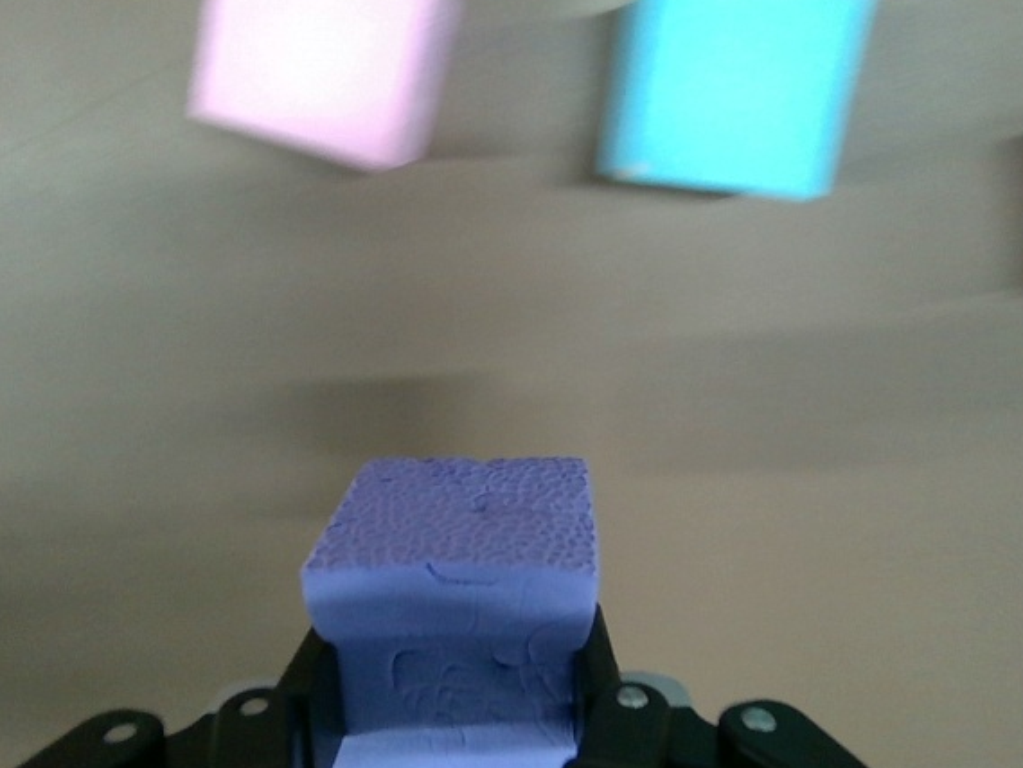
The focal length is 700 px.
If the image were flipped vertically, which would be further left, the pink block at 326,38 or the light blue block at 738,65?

the pink block

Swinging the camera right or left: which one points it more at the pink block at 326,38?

left

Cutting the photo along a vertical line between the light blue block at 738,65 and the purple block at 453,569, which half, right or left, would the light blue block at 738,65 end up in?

right

